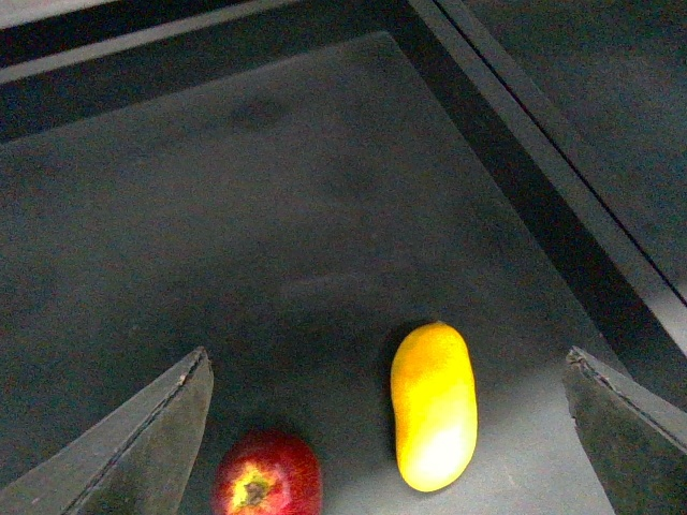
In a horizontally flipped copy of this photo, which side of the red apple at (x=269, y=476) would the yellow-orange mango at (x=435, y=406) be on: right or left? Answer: Left.
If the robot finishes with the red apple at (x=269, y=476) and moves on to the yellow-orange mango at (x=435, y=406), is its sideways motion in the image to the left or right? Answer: Right.
